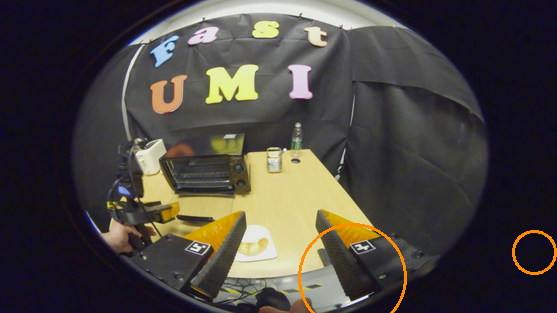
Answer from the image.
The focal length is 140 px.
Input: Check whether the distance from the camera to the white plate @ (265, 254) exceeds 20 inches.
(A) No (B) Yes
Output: (A) No
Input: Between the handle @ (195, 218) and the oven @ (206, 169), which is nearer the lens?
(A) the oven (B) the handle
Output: (B) the handle
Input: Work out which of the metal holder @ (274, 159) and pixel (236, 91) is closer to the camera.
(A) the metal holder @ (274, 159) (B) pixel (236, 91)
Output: (A) the metal holder @ (274, 159)
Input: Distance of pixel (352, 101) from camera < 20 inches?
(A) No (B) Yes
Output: (A) No
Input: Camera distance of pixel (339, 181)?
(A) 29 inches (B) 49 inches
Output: (B) 49 inches
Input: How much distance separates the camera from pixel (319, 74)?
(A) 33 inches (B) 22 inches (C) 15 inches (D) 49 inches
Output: (A) 33 inches
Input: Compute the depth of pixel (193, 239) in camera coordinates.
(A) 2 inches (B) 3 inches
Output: (B) 3 inches
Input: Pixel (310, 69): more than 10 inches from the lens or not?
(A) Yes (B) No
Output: (A) Yes
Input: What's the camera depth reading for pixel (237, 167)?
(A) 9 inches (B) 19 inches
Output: (B) 19 inches
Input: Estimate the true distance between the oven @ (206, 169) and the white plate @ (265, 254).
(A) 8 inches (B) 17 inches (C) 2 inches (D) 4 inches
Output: (B) 17 inches
